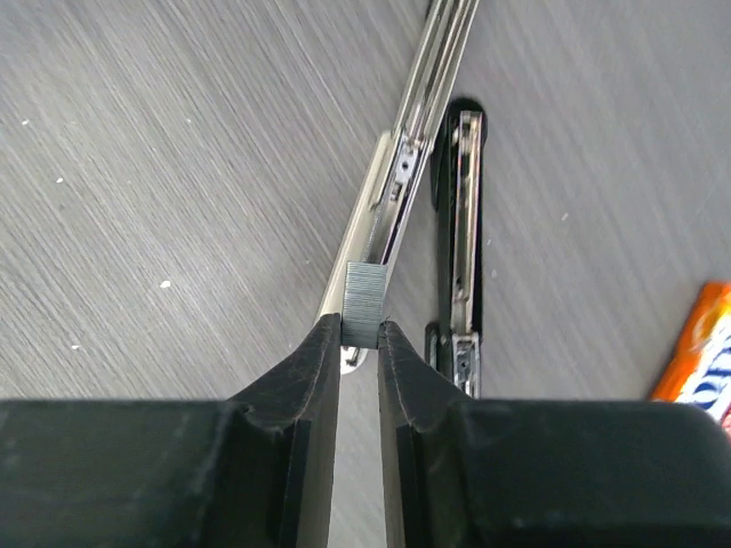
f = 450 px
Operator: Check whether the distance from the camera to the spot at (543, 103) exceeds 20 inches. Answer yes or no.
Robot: no
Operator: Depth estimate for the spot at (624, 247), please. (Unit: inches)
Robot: 12 inches
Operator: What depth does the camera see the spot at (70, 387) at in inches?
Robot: 10 inches
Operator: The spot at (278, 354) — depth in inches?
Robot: 11 inches
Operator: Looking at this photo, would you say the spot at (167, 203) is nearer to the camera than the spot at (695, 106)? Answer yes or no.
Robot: yes
